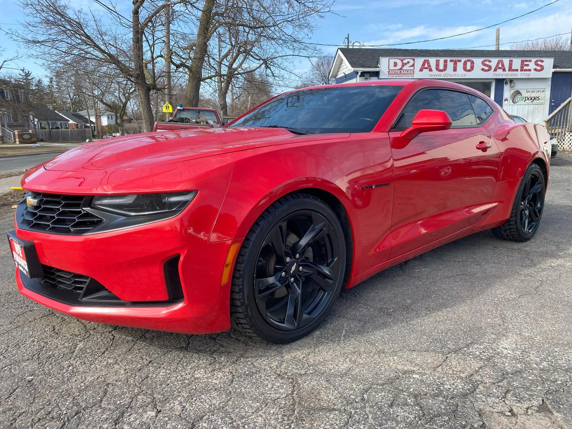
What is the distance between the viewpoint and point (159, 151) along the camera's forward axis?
2180 millimetres

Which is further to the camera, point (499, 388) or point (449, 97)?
point (449, 97)

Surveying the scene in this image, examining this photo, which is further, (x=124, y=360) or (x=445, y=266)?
(x=445, y=266)

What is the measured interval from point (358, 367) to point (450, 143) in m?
1.82

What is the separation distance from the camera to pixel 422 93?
3.12 m

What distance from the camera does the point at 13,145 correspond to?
127ft

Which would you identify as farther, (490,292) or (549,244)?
(549,244)

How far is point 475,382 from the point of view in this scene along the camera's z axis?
1.90m

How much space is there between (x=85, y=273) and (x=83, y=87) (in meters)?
23.9

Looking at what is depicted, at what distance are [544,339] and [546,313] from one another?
0.38m

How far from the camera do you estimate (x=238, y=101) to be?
51.2m

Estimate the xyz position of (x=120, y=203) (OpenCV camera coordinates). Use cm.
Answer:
(-72, -5, 183)

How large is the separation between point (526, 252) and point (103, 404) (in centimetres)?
366

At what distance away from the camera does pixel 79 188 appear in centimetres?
189

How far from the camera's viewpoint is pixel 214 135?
2589 mm

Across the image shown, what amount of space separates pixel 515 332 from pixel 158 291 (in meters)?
1.96

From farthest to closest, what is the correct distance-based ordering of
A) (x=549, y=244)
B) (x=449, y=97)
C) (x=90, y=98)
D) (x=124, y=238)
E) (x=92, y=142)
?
(x=90, y=98)
(x=549, y=244)
(x=449, y=97)
(x=92, y=142)
(x=124, y=238)

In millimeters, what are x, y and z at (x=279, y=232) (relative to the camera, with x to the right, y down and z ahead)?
(-33, 88, 2107)

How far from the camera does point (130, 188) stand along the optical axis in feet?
5.92

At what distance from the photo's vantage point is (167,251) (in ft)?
5.83

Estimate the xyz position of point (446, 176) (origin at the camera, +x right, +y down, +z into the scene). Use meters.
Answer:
(1.14, -0.27, 2.97)

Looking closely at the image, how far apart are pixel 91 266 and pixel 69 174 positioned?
0.51 metres

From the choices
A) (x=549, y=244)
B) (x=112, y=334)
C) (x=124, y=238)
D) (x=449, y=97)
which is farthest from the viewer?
(x=549, y=244)
